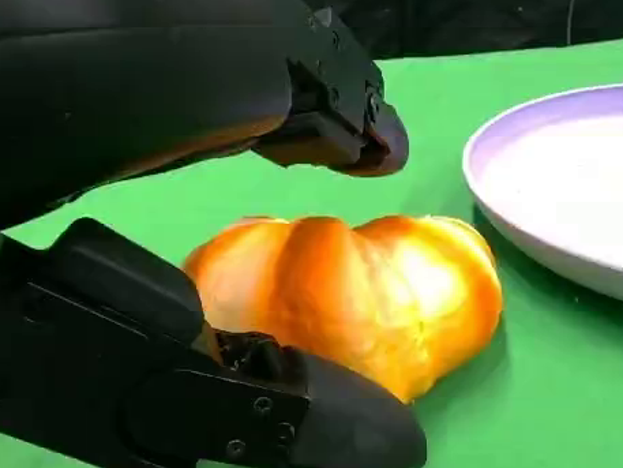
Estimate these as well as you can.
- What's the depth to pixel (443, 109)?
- 38.9 centimetres
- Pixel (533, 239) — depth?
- 18.3 centimetres
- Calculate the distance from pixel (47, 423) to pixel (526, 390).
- 12.8 centimetres
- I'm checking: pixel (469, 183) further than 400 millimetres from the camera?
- no
